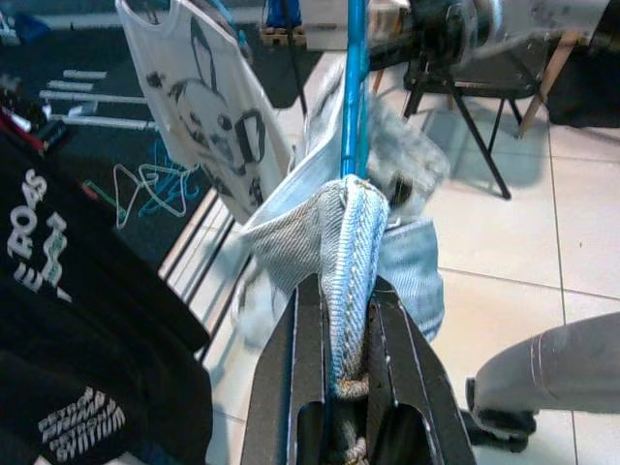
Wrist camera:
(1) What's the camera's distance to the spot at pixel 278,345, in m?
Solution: 0.074 meters.
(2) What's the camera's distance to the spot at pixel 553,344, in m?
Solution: 0.472 meters.
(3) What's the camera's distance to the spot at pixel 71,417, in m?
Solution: 0.440 meters.
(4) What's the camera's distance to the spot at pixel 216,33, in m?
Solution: 0.622 meters.
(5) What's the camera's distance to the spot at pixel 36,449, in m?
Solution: 0.425 meters.
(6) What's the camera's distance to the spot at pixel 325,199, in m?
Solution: 0.099 meters.
